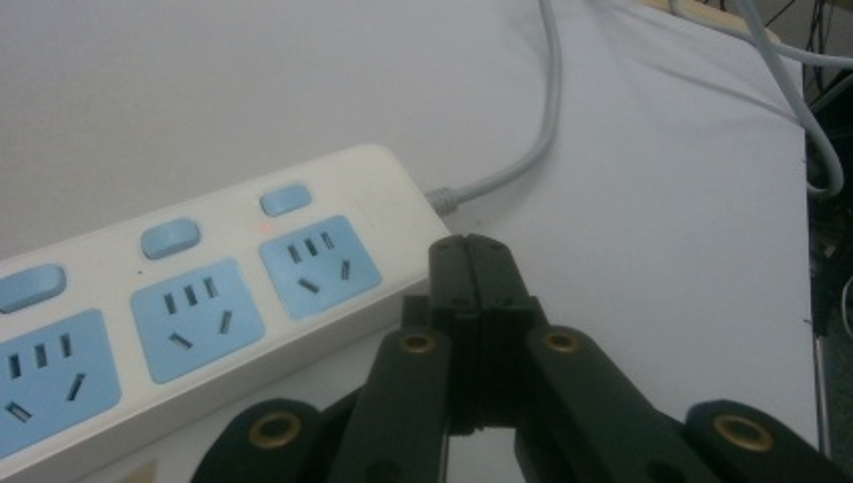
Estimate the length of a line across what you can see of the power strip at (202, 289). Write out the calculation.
Actual size ≈ 7.3 cm
Endpoints: (175, 205), (237, 395)
Size in the image = sqrt((237 - 175)^2 + (395 - 205)^2) = 200 px
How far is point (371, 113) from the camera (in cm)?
24.5
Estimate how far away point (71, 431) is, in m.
0.12
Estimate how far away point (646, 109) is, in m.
0.28
